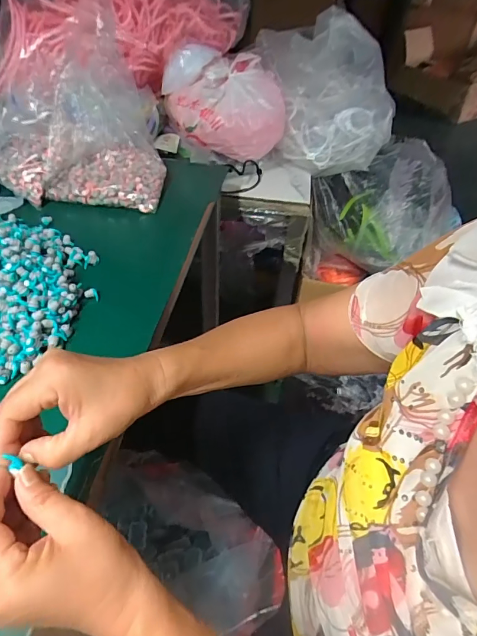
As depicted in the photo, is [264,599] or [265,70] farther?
[265,70]

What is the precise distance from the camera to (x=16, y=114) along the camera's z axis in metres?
0.625

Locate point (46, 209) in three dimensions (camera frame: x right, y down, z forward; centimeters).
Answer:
(-31.4, -17.7, 64.3)

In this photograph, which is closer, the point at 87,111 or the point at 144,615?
the point at 144,615

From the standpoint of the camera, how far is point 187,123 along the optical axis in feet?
2.629

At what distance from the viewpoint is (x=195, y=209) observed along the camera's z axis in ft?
2.260

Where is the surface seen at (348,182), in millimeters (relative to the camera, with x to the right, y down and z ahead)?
(243, -301, 873)

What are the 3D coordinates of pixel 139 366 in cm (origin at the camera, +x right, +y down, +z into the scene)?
(-7.4, 3.6, 29.4)

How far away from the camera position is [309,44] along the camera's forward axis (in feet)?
2.742

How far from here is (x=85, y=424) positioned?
0.263 meters

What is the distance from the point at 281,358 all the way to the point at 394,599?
204 mm

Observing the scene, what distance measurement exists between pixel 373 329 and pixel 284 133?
0.705 meters

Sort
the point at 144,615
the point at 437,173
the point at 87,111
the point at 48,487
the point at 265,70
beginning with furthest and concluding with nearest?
the point at 437,173 > the point at 265,70 > the point at 87,111 > the point at 48,487 > the point at 144,615

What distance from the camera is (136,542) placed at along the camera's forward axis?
0.791 meters

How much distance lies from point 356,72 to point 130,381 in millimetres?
890

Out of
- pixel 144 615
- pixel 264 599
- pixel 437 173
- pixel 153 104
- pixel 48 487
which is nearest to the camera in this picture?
pixel 144 615

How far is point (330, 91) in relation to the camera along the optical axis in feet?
2.878

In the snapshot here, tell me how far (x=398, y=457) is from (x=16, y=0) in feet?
3.064

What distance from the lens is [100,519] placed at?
0.246m

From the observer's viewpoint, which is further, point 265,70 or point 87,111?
point 265,70

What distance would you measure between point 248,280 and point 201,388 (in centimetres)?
138.4

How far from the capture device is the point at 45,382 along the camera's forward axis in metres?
0.253

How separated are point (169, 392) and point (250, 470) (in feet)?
1.116
